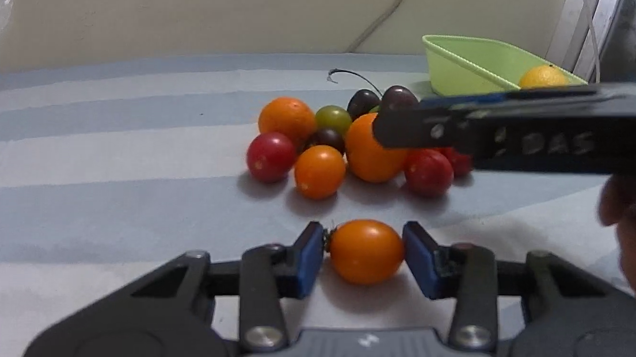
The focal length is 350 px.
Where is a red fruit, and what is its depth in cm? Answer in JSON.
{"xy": [270, 154], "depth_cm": 19.6}
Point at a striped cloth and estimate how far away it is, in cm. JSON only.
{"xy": [109, 170], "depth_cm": 18.3}
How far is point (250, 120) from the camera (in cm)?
26.5
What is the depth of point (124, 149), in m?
0.204
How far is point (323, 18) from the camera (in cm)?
43.5
